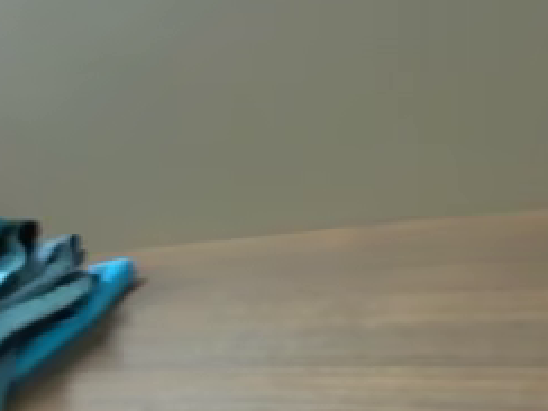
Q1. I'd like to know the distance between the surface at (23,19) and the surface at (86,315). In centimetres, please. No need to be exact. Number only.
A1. 32

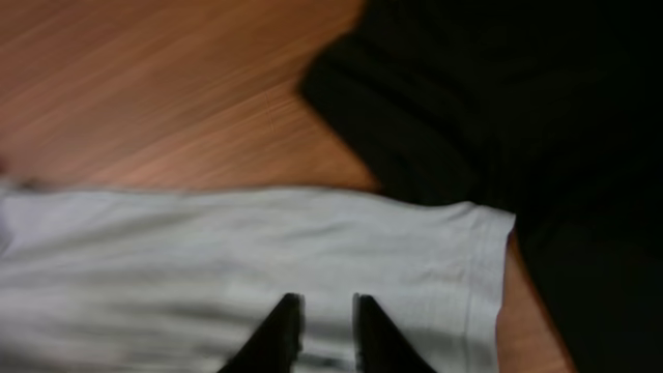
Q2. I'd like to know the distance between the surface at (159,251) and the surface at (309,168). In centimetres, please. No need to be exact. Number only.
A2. 14

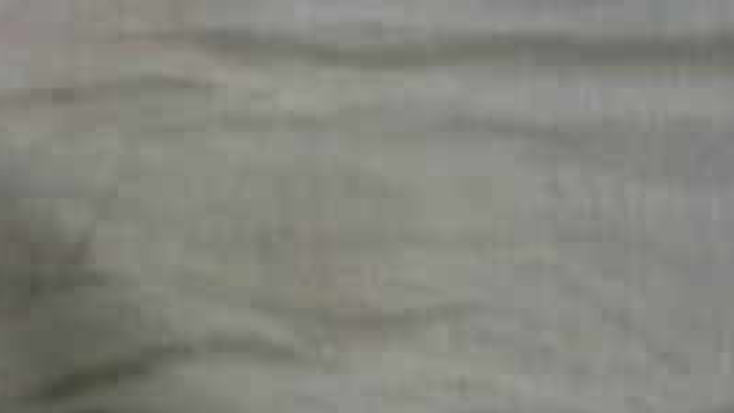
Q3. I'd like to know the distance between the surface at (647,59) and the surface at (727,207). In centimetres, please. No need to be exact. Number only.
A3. 5

